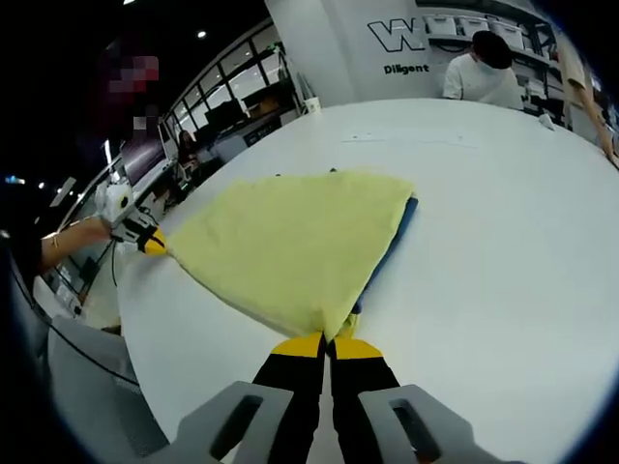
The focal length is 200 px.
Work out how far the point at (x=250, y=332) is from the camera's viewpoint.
Approximately 160 millimeters.

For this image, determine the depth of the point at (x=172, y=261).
296 millimeters, roughly.

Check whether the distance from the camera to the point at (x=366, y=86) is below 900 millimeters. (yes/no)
No.

